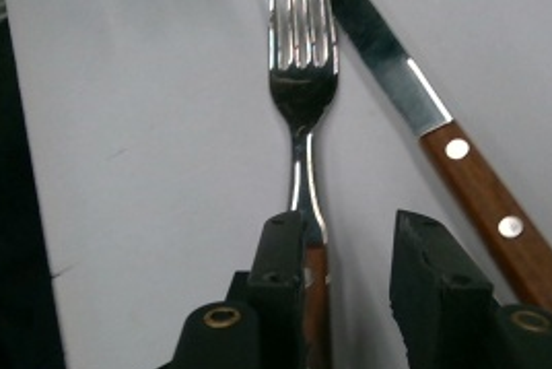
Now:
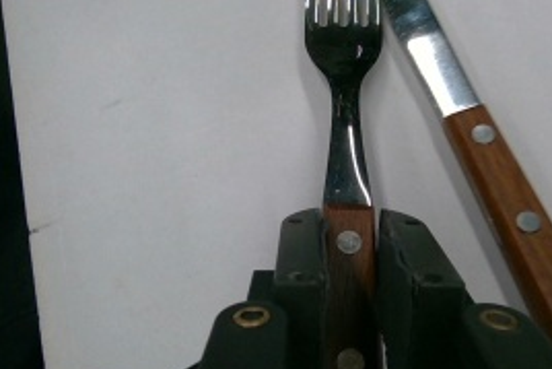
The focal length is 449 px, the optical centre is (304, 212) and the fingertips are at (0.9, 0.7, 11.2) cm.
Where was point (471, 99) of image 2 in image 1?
[442, 117]
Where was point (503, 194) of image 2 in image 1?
[483, 204]
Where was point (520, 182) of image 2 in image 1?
[498, 191]
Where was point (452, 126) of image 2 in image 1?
[426, 145]
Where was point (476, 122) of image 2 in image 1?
[450, 138]
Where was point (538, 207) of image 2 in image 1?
[519, 212]
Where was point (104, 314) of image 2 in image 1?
[121, 346]
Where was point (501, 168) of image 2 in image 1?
[478, 179]
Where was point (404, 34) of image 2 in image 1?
[373, 62]
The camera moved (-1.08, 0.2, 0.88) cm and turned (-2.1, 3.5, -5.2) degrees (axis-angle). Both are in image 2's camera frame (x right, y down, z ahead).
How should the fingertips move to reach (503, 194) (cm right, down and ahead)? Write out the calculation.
Match in image 1: (483, 204)
Lens distortion: small
Corrected for the turn = (483, 204) rotated by (2.1, -3.5, 5.2) degrees = (453, 203)
Parallax in x = 453 - 503 = -50 px
Pixels from centre = 453 - 304 = 149 px
Depth = (focal length * move right - pixels from centre * move ahead) / parallax = (449 * (-1.08) - 149 * 0.88) / (-50) = (-484.92 - 131.12) / (-50) = -616.04 / (-50) = 12.3 cm
Right of the camera = (x - centre x) * depth / focal length = (503 - 304) * 12.3 / 449 = 5.5 cm
Down from the camera = (y - centre y) * depth / focal length = (194 - 212) * 12.3 / 449 = -0.5 cm
Offset = (right, down, depth) - fingertips = (5.5, -0.5, 12.3) - (0.9, 0.7, 11.2) = (4.6, -1.2, 1.1) cm
Between the fingers? maybe
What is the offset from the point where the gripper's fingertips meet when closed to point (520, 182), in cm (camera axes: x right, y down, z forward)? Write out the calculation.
Match in image 1: (498, 191)
Lens distortion: small
Corrected for the turn = (498, 191) rotated by (2.1, -3.5, 5.2) degrees = (468, 191)
Parallax in x = 468 - 520 = -52 px
Pixels from centre = 468 - 304 = 164 px
Depth = (focal length * move right - pixels from centre * move ahead) / parallax = (449 * (-1.08) - 164 * 0.88) / (-52) = (-484.92 - 144.32) / (-52) = -629.24 / (-52) = 12.1 cm
Right of the camera = (x - centre x) * depth / focal length = (520 - 304) * 12.1 / 449 = 5.8 cm
Down from the camera = (y - centre y) * depth / focal length = (182 - 212) * 12.1 / 449 = -0.8 cm
Offset = (right, down, depth) - fingertips = (5.8, -0.8, 12.1) - (0.9, 0.7, 11.2) = (4.9, -1.5, 0.9) cm
Between the fingers? maybe
